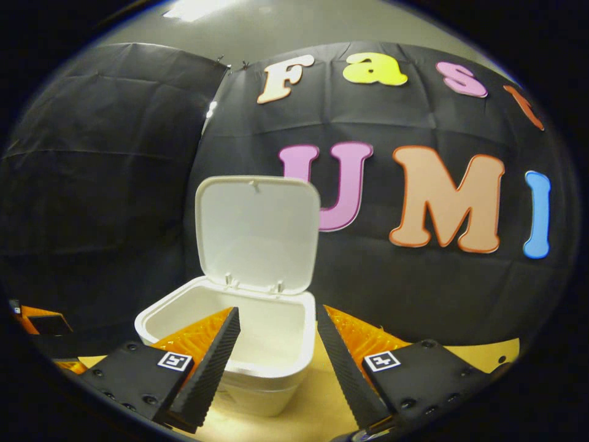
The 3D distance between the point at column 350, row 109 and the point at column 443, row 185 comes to 394 millimetres.
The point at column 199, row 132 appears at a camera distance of 836 millimetres.
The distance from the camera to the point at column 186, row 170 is 828 millimetres.
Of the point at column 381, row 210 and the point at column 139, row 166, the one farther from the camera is the point at column 139, row 166.
